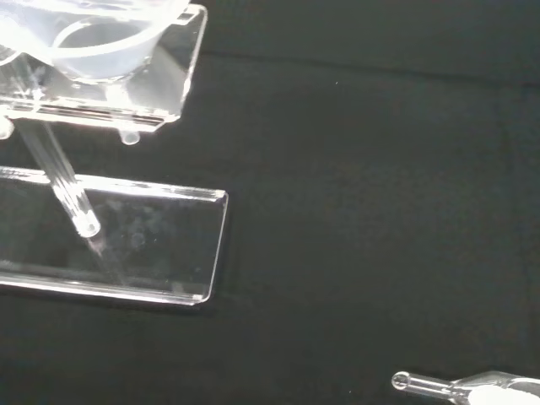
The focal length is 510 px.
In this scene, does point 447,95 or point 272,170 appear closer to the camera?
point 272,170

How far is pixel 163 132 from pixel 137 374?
0.696ft

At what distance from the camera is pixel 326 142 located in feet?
1.510

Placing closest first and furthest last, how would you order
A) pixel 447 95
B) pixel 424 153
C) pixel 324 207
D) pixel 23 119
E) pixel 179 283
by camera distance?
pixel 23 119 < pixel 179 283 < pixel 324 207 < pixel 424 153 < pixel 447 95

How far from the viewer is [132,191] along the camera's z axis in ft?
1.391

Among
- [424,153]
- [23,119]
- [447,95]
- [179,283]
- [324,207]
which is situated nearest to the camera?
[23,119]

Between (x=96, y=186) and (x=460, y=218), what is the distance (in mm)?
298

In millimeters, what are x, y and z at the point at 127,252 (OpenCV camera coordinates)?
(-110, 38, 393)

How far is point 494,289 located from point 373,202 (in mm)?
111

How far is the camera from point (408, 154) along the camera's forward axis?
0.455m

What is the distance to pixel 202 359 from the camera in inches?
13.87

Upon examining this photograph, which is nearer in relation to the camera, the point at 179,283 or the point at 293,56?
the point at 179,283

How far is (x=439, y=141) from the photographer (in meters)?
0.465

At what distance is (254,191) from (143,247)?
100 mm

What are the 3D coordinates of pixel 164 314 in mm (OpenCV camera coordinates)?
(-77, 79, 368)

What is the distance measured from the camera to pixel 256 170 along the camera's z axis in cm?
44.1

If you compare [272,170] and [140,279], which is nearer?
[140,279]

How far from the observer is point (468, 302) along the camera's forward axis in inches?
15.01

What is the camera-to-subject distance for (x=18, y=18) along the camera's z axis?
22.5 cm

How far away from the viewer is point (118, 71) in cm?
22.5

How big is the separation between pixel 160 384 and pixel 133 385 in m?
0.018

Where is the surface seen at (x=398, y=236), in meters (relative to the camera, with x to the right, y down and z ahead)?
(0.100, 0.026, 0.410)

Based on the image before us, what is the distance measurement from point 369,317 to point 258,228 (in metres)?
0.109
